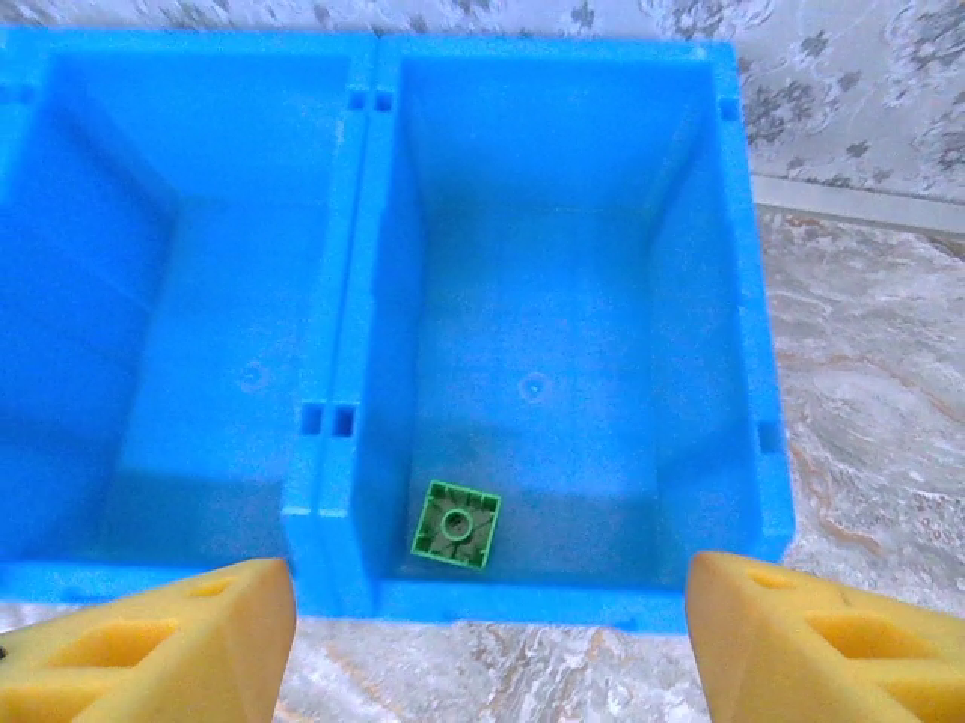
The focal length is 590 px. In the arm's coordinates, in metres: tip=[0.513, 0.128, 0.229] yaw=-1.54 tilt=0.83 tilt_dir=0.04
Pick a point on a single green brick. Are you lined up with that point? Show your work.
Single green brick: at (456, 524)
Going straight down, the gripper lands at: (496, 595)
Error right in the image: about -0.017 m
Error up in the image: about 0.031 m
Image right, in the arm's axes = (cos(yaw), sin(yaw)) = (cos(-1.54), sin(-1.54)) = (0.031, -1.000)
Image up, in the arm's axes = (-sin(yaw), cos(yaw)) = (1.000, 0.031)
Move = error right * image right + error up * image up = -0.017 * (0.031, -1.000) + 0.031 * (1.000, 0.031) = (0.030, 0.018) m
Goal = tip + move = (0.513, 0.128) + (0.030, 0.018) = (0.543, 0.146) m
Length of the move = sqrt(0.030^2 + 0.018^2) = 0.035 m
Lined up (within 0.02 m)? 0.035 >= 0.02, so no
